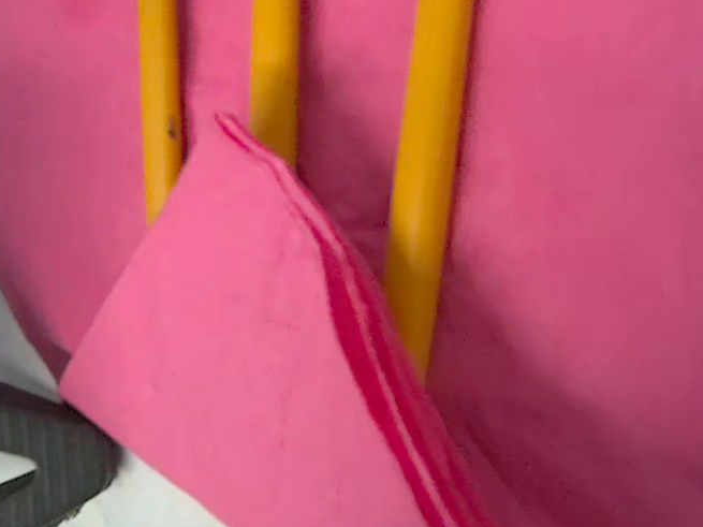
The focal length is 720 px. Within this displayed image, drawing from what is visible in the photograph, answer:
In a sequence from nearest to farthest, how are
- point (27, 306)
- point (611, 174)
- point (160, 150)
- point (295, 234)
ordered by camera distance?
1. point (611, 174)
2. point (295, 234)
3. point (160, 150)
4. point (27, 306)

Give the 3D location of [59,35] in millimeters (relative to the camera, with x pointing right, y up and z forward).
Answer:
(-63, 46, 153)

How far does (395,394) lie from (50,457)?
93mm

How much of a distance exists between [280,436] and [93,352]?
49 mm

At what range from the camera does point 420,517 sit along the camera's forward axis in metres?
0.102

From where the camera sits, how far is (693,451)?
0.087 meters

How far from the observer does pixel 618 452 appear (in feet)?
0.304

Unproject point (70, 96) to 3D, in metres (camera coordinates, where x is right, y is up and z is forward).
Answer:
(-0.061, 0.034, 0.154)

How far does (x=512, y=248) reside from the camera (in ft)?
0.317

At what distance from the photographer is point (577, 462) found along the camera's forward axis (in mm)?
96

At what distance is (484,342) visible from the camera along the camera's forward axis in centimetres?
10.1

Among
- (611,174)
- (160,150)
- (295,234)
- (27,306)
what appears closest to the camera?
(611,174)

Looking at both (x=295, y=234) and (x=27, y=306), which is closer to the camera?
(x=295, y=234)

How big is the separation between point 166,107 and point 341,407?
0.060 metres

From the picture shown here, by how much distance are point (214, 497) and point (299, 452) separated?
28 millimetres

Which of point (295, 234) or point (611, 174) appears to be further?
point (295, 234)

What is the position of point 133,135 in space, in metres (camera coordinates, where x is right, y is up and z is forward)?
(-0.043, 0.024, 0.143)

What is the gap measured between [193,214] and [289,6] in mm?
36

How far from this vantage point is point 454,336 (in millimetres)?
104

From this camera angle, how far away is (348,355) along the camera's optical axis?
0.107 meters

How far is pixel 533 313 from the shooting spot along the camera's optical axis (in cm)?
9.6

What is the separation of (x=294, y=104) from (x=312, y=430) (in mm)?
48
